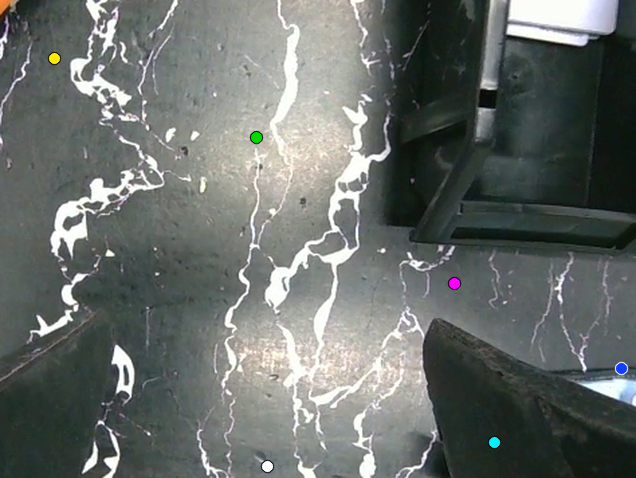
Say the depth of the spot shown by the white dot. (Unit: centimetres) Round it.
27 centimetres
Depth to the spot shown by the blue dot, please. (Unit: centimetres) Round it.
31 centimetres
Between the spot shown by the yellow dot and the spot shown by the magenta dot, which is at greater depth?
the spot shown by the magenta dot
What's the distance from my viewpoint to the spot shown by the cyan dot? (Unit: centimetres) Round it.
10 centimetres
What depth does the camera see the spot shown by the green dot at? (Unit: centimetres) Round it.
26 centimetres
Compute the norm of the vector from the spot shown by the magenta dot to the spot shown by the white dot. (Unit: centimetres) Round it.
14 centimetres
